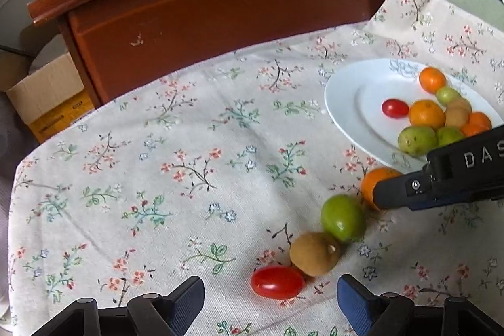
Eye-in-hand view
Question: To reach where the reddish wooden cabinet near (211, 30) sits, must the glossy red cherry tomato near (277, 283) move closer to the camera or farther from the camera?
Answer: Farther.

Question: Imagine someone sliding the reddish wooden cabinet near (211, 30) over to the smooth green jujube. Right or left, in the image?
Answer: Right.

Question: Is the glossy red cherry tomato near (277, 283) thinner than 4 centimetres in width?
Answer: Yes.

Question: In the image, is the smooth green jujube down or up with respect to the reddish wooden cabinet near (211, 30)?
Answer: Down.

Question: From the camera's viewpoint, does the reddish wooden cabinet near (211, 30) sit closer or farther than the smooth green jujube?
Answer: Farther.

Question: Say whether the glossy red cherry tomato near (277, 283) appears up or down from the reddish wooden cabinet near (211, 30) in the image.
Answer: Down.

